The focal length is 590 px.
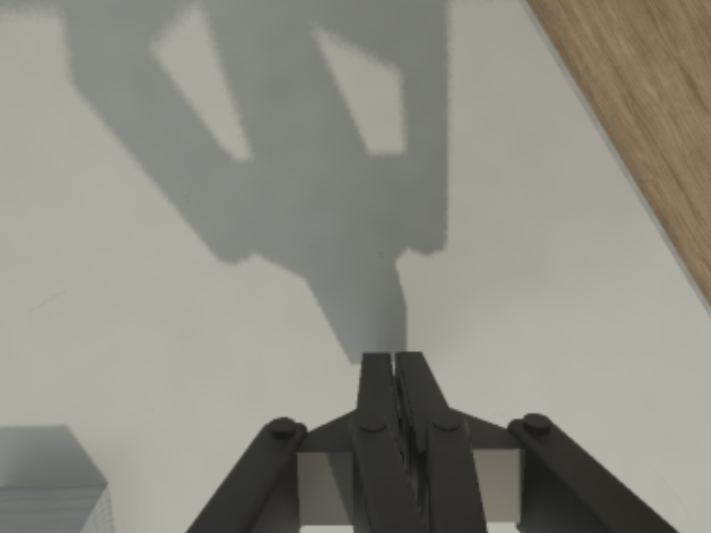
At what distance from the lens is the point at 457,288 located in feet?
0.46

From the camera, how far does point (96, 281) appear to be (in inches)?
5.30

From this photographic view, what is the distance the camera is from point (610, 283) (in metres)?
0.14

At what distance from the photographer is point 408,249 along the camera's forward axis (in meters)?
0.14

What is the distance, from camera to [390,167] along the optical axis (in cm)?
13.0

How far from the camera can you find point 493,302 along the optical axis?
140 mm
